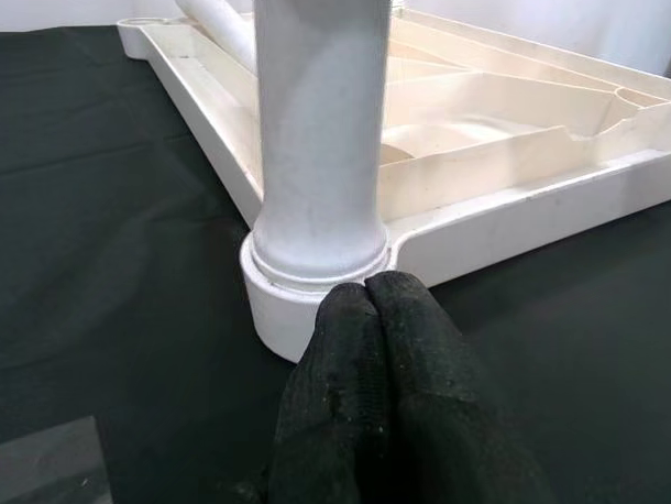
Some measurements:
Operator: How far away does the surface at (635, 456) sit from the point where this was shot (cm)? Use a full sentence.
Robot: In camera coordinates, the surface at (635, 456) has a depth of 12.9cm.
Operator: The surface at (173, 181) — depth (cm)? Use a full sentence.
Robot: The distance from the camera to the surface at (173, 181) is 24.9cm.
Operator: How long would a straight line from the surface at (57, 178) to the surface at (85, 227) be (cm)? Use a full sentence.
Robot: Going straight from the surface at (57, 178) to the surface at (85, 227) covers 5.9cm.
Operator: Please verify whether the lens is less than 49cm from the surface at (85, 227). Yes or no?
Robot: yes
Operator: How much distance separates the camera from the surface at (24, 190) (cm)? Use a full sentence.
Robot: The surface at (24, 190) appears at a camera distance of 23.8cm.
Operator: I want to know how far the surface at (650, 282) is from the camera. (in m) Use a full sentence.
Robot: Seen from the camera, the surface at (650, 282) lies at a depth of 0.193m.
